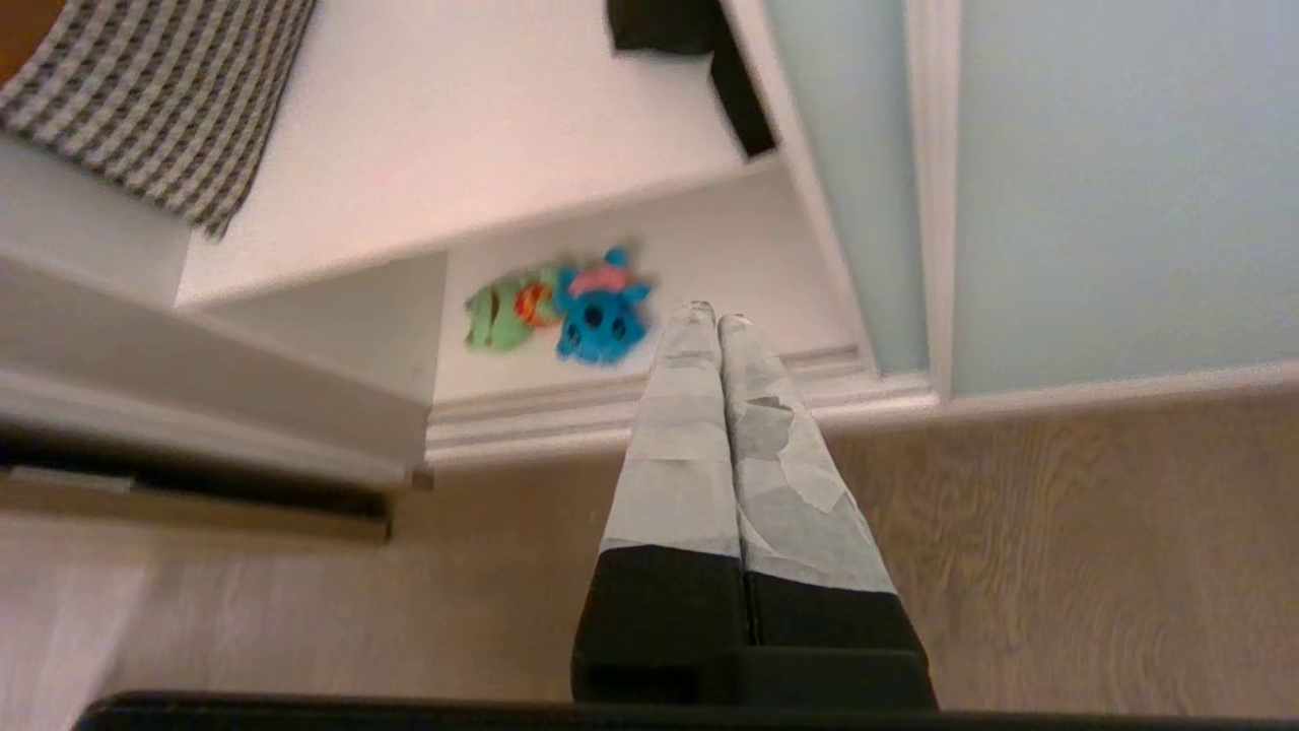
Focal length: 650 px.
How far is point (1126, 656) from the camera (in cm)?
77.6
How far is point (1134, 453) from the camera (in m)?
0.834
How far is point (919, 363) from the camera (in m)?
0.836
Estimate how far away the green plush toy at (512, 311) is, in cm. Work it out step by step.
Physical span ≈ 14.3 cm
Opposite edges: (470, 319), (552, 304)
Span in the image = √((552 − 470)² + (319 − 304)²) = 83 px
Depth = focal length × physical span / span in the image = 650 × 14.3 / 83 = 112.0 cm
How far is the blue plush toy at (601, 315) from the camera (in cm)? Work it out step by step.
Physical span ≈ 16.2 cm
Opposite edges: (601, 265), (601, 363)
Span in the image = 363 − 265 = 98 px
Depth = focal length × physical span / span in the image = 650 × 16.2 / 98 = 107.4 cm
